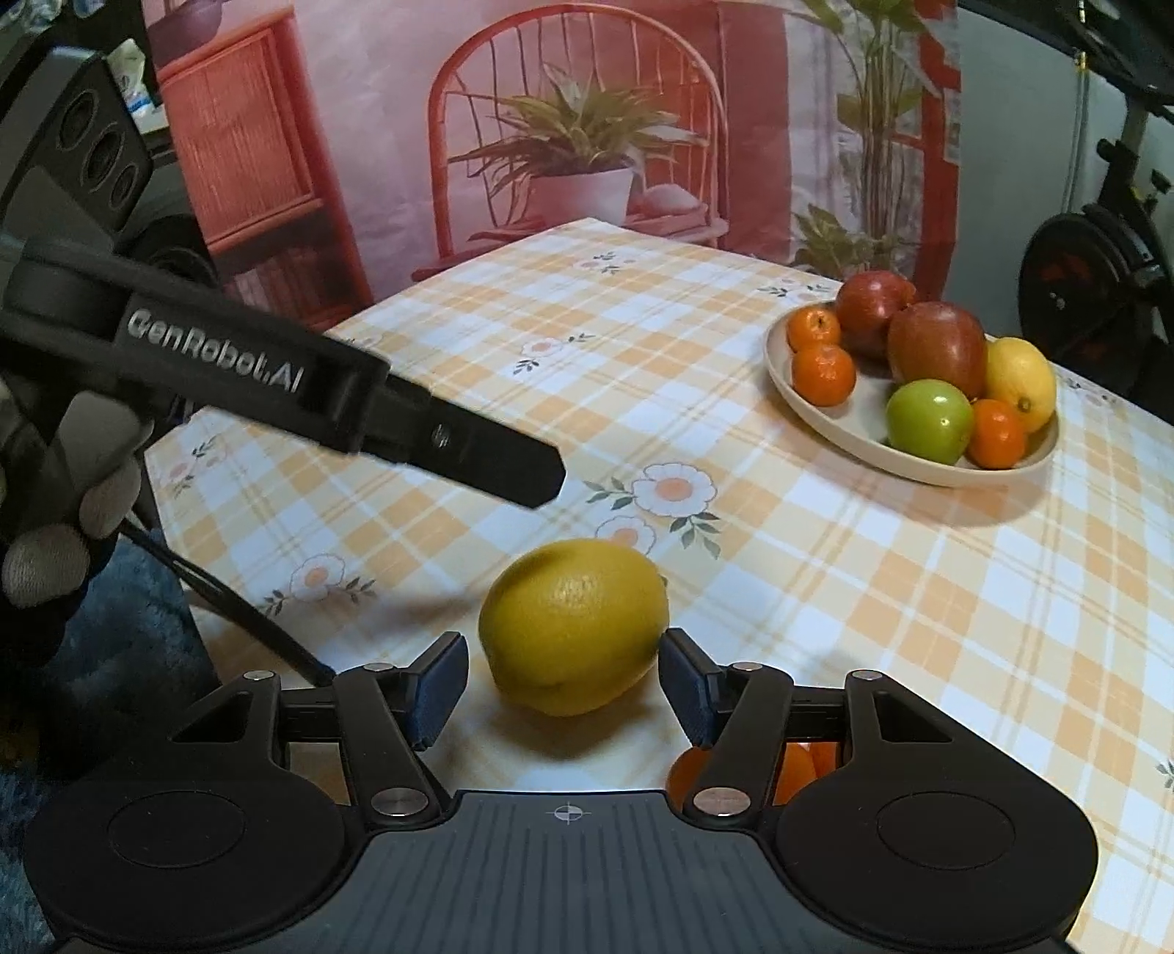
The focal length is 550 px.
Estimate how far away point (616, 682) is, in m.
0.14
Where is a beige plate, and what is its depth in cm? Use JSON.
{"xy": [866, 441], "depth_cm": 22.9}
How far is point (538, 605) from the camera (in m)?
0.14
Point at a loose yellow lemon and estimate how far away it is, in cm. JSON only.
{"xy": [574, 624], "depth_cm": 13.4}
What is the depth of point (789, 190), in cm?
69.0
